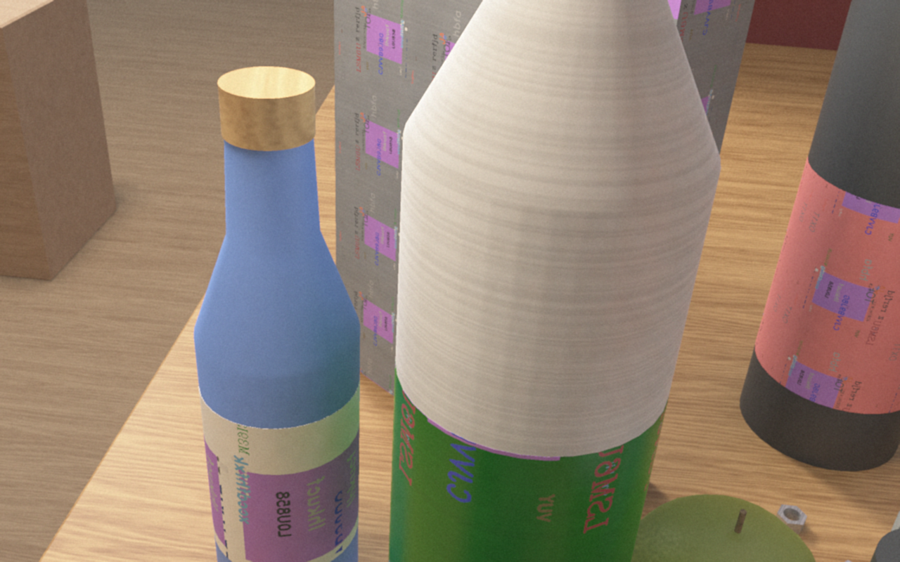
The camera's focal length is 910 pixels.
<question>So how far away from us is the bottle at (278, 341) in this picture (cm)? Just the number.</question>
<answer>30.7</answer>
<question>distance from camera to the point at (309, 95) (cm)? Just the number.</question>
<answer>28.4</answer>
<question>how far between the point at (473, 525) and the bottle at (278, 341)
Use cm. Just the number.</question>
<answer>9.0</answer>
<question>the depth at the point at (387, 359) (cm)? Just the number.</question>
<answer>51.5</answer>
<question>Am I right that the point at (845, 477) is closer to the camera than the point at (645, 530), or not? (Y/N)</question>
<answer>N</answer>
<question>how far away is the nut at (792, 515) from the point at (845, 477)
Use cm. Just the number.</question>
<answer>5.2</answer>
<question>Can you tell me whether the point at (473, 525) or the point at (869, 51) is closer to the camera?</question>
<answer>point at (473, 525)</answer>
